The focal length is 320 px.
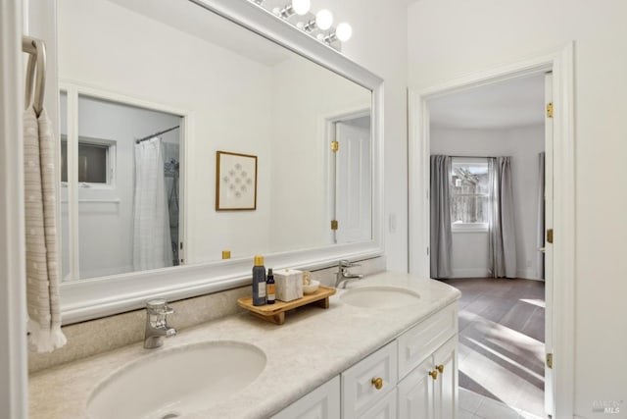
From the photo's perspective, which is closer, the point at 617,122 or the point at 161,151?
the point at 161,151

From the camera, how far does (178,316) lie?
1.02 meters

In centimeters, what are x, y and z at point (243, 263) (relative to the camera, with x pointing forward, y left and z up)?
(123, 27, -21)

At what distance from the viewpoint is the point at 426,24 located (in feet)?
7.27

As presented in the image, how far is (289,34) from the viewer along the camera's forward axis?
1396 millimetres

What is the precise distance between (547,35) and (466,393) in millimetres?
2188

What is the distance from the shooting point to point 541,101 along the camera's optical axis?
3.98 m

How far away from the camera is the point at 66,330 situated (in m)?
0.81

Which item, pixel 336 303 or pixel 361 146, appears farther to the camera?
pixel 361 146

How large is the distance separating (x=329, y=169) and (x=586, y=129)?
1330 millimetres

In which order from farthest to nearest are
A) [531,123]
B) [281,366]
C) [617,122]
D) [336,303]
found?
[531,123] > [617,122] > [336,303] > [281,366]

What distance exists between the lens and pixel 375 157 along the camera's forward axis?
1.94m

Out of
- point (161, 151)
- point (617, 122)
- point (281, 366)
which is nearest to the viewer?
point (281, 366)

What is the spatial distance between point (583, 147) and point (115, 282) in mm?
2154

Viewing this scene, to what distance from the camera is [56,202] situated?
82 cm

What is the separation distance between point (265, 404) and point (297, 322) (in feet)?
1.50

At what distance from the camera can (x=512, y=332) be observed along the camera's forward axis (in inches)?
123

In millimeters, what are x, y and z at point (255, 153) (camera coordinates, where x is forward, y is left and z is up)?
(1322, 240, 229)

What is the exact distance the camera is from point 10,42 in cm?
31

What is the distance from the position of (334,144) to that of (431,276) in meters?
4.25

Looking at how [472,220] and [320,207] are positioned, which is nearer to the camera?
[320,207]

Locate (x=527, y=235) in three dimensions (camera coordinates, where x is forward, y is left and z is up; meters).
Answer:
(5.23, -3.48, -0.41)

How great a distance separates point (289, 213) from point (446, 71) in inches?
59.8
